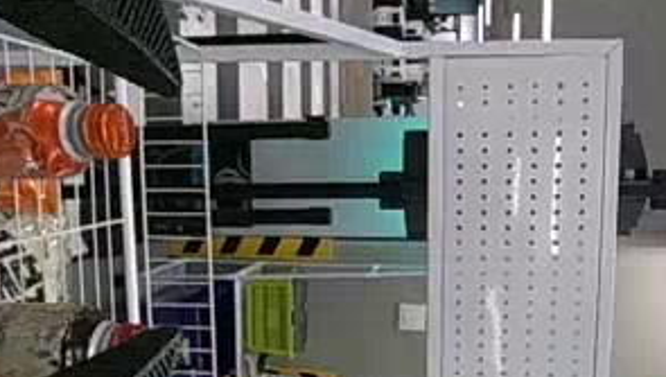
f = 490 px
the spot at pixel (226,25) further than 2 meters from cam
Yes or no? yes
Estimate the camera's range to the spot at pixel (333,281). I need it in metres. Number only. 2.3
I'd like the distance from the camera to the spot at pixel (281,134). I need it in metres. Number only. 1.8
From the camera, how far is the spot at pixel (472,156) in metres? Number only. 0.5
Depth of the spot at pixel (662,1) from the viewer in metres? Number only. 3.0
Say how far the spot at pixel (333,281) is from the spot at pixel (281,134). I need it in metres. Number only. 0.8
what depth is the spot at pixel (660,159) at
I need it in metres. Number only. 2.8
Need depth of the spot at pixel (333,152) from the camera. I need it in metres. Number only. 2.3
